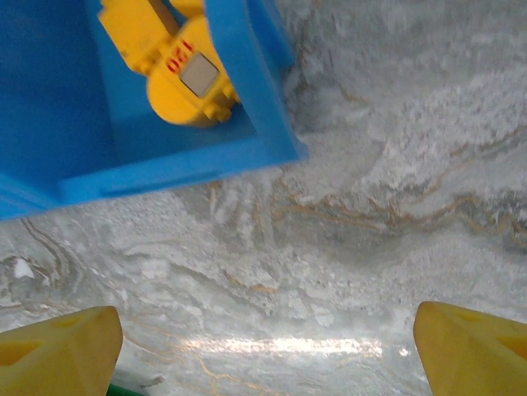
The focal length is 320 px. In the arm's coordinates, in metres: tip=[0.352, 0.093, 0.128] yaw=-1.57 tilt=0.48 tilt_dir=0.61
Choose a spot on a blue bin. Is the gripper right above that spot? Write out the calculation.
Blue bin: pixel (85, 139)
Where the gripper would land: (319, 244)
Error right in the image ≈ -0.144 m
Error up in the image ≈ 0.070 m
Image right, in the arm's axes = (cos(yaw), sin(yaw)) = (cos(-1.57), sin(-1.57)) = (0.001, -1.000)
Image up, in the arm's axes = (-sin(yaw), cos(yaw)) = (1.000, 0.001)
Move = error right × image right + error up × image up = -0.144 × (0.001, -1.000) + 0.070 × (1.000, 0.001) = (0.070, 0.144) m
Goal = tip + move = (0.352, 0.093) + (0.070, 0.144) = (0.422, 0.237) m
Distance to move = √(0.070² + 0.144²) = 0.160 m
Lined up (within 0.02 m)? 0.160 ≥ 0.02, so no
